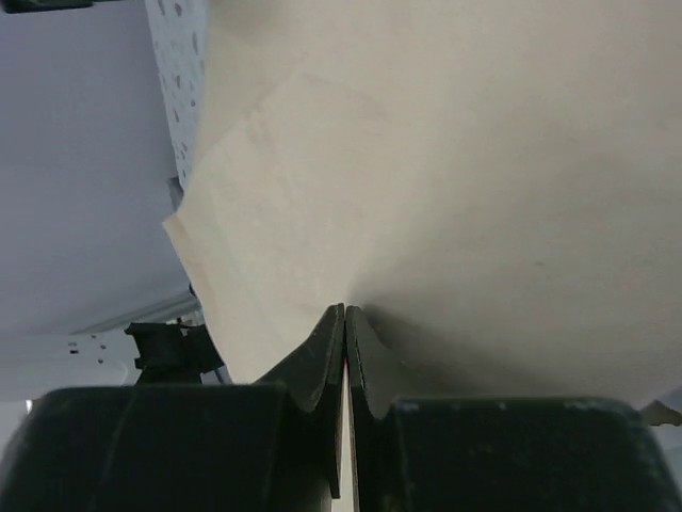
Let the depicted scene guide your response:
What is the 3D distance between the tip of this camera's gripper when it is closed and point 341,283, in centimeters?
2.1

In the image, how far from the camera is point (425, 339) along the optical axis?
0.14 meters

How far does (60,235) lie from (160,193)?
0.16m

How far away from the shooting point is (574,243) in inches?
4.20

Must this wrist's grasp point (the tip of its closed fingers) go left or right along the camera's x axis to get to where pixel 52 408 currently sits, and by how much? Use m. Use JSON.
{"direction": "left", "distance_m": 0.022}

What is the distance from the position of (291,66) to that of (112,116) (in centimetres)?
50.8

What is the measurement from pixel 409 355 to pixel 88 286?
0.78 m

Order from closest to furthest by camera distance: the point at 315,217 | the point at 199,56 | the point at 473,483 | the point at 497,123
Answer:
the point at 473,483 < the point at 497,123 < the point at 315,217 < the point at 199,56

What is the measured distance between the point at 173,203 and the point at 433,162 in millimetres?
679

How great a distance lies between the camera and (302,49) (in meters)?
0.17

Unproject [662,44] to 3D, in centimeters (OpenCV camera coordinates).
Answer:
(6.3, -4.4, 8.4)

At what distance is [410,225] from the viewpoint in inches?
5.47

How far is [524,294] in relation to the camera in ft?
0.39

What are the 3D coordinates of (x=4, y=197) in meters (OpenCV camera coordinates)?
(-0.472, -0.089, 0.567)

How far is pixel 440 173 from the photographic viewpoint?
12.7cm

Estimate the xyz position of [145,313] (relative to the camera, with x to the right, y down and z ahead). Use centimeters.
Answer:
(-41.9, 10.3, 85.5)

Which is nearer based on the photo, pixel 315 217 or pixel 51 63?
pixel 315 217

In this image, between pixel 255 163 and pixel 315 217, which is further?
pixel 255 163

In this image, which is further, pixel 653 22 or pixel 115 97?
pixel 115 97

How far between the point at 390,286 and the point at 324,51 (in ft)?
0.30

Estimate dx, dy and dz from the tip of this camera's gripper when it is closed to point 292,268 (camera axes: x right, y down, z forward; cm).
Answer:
(-2.5, -1.5, 4.7)

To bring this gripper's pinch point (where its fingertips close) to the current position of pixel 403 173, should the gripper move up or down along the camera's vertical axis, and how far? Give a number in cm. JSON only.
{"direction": "up", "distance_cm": 4.7}

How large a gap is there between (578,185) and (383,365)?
6.5 centimetres

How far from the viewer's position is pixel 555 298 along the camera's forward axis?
0.11 m

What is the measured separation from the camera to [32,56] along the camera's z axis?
1.554ft

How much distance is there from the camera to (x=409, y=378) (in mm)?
84

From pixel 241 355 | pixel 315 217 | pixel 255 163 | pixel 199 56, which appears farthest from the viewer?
pixel 199 56
